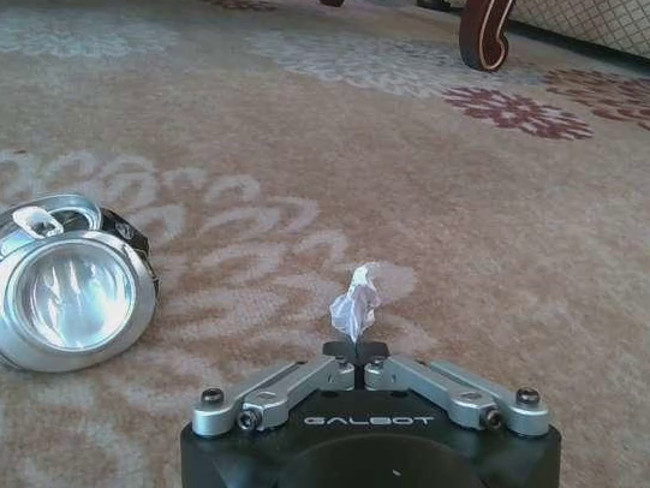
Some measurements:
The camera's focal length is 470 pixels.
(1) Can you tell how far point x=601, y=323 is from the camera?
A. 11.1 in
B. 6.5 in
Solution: A
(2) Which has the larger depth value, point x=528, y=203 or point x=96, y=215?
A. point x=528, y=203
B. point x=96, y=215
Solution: A
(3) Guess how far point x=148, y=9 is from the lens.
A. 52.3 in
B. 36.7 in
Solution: B
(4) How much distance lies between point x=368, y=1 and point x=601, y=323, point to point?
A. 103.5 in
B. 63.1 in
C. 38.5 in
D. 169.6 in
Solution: B
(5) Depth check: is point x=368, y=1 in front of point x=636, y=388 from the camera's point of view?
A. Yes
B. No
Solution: B
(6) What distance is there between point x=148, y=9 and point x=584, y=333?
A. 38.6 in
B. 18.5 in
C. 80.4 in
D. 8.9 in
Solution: A
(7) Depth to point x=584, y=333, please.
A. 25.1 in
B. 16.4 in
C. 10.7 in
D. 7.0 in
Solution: C
